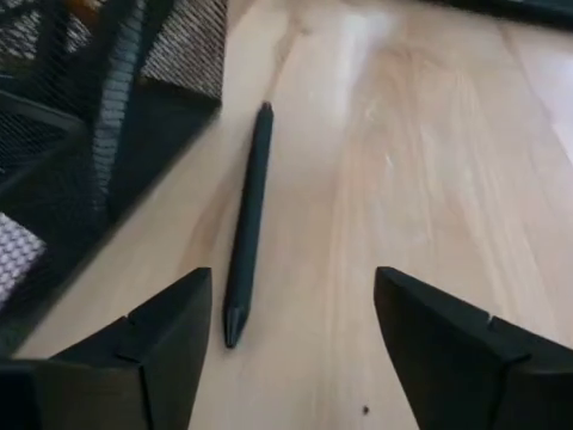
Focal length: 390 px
(1) distance from the thin black pen located at (250, 227) to the tabletop located at (444, 157)?
Solution: About 5.2 inches, straight-line.
(2) I'd like to know the distance between the organizer located at (26, 143) and the spot at pixel (116, 282).
Solution: approx 2.2 inches
(3) Please report the distance between the lens and the thin black pen located at (250, 227).
Solution: That's 6.3 inches.
(4) Can you tell how far the organizer located at (26, 143) is from the camera?
Solution: The organizer located at (26, 143) sits about 4.6 inches away.
